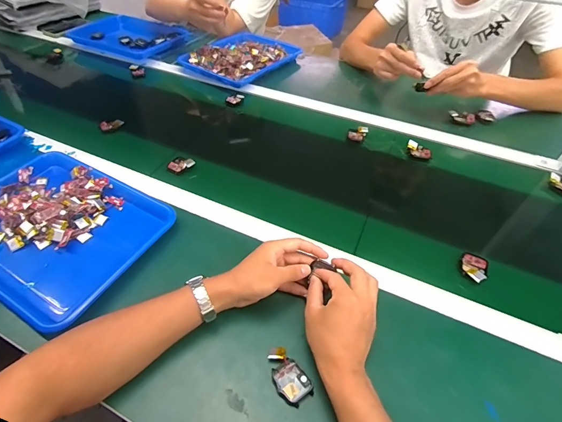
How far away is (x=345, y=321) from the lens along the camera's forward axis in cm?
38.1

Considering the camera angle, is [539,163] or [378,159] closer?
[539,163]

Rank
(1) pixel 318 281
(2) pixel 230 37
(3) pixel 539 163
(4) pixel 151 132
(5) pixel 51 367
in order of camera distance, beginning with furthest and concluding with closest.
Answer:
(4) pixel 151 132 > (2) pixel 230 37 > (3) pixel 539 163 > (1) pixel 318 281 > (5) pixel 51 367

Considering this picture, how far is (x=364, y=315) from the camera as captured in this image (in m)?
0.389

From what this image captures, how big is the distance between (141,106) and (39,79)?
635mm

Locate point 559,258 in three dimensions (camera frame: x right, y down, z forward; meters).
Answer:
(0.589, 0.102, 0.775)

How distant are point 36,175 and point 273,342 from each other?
1.748ft

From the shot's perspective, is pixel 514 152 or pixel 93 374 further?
pixel 514 152

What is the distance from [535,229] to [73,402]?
0.945 metres

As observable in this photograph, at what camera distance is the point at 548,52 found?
0.856m

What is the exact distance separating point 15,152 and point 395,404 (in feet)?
2.602

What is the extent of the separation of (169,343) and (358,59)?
34.86 inches

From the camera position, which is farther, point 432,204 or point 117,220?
point 432,204

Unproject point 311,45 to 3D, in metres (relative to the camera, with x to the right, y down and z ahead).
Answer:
(0.194, -1.118, 2.314)

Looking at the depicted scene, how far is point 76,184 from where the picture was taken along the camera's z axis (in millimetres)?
566

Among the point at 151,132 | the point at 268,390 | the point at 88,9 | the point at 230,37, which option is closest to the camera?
the point at 268,390

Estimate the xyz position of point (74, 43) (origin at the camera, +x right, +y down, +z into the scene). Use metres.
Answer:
(-0.667, -0.537, 1.033)

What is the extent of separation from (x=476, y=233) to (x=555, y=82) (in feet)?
1.445

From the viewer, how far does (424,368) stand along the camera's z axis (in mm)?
432

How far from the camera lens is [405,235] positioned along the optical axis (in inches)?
23.24

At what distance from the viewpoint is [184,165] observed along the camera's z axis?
64.5cm

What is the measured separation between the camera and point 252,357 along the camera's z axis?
0.423 meters

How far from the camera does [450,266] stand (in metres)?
0.562
